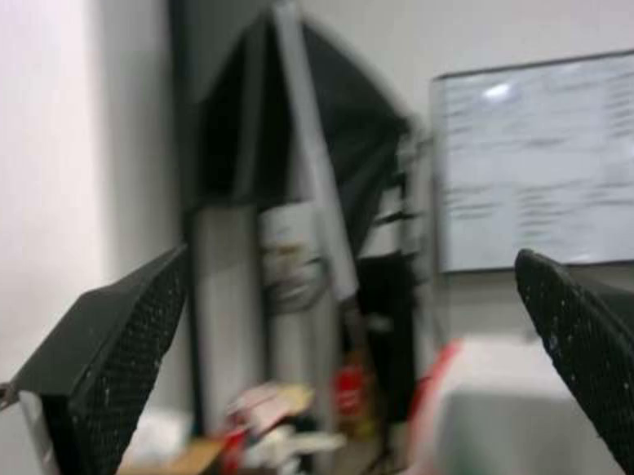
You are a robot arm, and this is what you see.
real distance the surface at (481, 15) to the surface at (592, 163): 0.93 m
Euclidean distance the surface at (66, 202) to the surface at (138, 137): 0.22 m
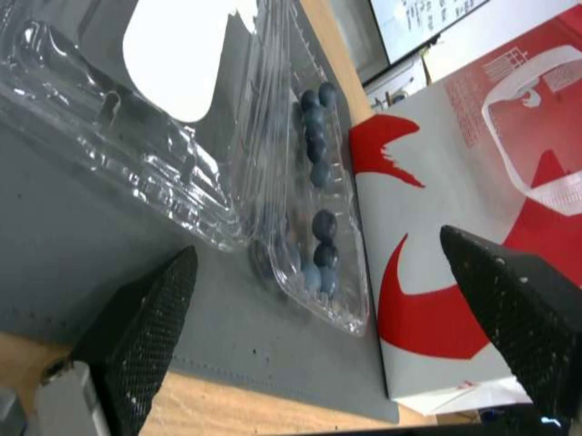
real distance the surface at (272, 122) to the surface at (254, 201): 0.06 m
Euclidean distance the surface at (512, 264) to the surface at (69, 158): 0.13 m
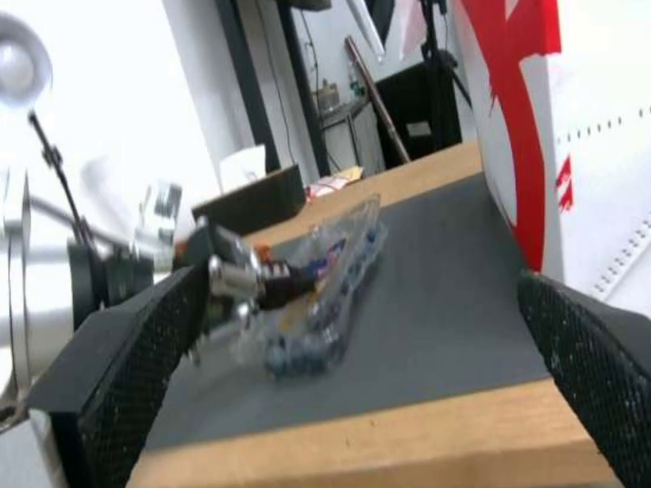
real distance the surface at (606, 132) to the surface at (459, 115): 2.28 m
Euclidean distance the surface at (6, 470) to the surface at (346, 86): 2.79 m
